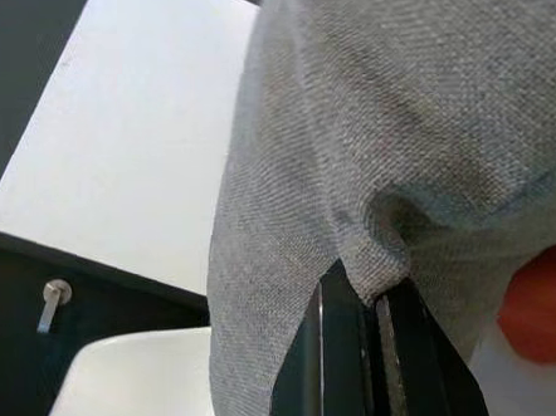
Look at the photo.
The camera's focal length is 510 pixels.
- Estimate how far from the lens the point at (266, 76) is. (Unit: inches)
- Close to 4.5 inches.
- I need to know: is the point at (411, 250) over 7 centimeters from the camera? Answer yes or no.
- yes
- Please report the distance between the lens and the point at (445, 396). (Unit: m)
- Depth: 0.070 meters.
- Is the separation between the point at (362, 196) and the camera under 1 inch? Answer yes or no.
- no
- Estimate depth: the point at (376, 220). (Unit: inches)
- It's about 3.4 inches away.
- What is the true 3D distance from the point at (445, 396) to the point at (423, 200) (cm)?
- Best guess: 3.1 centimeters.
